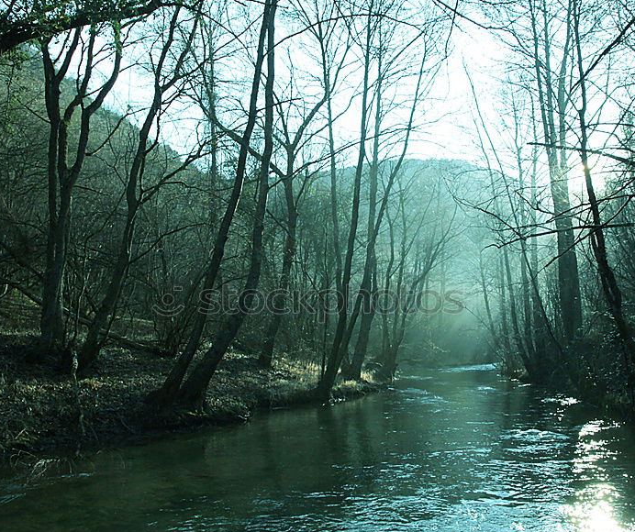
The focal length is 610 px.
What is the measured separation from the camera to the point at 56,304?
37.9 feet

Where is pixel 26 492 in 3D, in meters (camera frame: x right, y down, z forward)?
(-3.33, 2.58, 6.79)

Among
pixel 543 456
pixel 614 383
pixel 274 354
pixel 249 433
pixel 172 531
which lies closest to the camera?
pixel 172 531

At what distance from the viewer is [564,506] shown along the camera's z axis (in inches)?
248

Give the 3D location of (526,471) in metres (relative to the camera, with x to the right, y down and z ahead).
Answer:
(2.76, 2.72, 7.99)

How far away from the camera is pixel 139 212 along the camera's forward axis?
17.8 m

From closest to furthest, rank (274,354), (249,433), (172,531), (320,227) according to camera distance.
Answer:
(172,531) < (249,433) < (274,354) < (320,227)

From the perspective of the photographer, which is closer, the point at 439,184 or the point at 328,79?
the point at 328,79

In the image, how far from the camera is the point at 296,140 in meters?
19.6

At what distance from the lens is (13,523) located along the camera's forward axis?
5740 millimetres

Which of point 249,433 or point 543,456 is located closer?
point 543,456

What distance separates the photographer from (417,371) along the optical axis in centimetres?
3444

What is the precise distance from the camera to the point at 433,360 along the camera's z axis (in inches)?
1613

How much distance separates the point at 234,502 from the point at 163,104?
30.2 ft

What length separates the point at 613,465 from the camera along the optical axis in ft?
26.7

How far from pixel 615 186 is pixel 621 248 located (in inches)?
58.8

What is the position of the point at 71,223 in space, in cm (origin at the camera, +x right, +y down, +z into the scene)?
(-575, -98, 1429)

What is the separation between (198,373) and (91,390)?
6.61 feet

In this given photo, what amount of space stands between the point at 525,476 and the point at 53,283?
8761mm

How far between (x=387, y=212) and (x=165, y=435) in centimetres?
1974

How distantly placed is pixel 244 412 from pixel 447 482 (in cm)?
645

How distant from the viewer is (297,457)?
9075mm

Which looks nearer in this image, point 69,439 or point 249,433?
point 69,439
